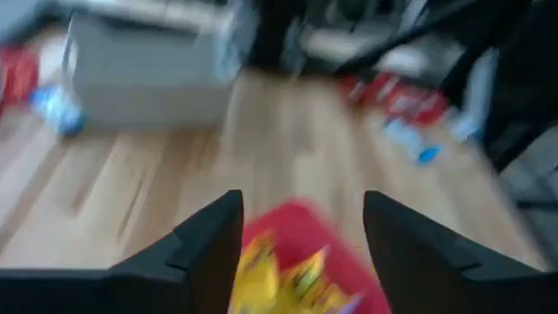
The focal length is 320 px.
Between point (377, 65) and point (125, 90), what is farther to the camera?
point (377, 65)

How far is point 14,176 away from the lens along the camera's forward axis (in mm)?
326

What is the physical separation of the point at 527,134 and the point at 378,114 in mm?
374

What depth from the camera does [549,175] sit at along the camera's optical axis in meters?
2.101

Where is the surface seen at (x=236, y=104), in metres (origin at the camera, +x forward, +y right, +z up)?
(0.489, -0.065, 0.080)

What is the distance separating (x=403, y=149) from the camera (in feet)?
1.655

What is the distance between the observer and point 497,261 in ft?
0.206

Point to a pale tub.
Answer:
(146,79)

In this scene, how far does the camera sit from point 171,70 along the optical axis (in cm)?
47.6

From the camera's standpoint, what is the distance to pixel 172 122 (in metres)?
0.413

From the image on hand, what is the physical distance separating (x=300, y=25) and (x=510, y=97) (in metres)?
0.491

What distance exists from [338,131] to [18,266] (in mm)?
409

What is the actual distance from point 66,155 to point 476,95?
0.635 meters

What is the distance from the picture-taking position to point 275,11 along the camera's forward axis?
1.645 ft

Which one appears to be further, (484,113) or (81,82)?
(484,113)

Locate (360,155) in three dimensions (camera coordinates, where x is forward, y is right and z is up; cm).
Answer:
(47.1, 11.9, 0.3)

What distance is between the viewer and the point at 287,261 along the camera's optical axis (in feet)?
1.048

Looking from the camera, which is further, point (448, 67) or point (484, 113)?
point (448, 67)
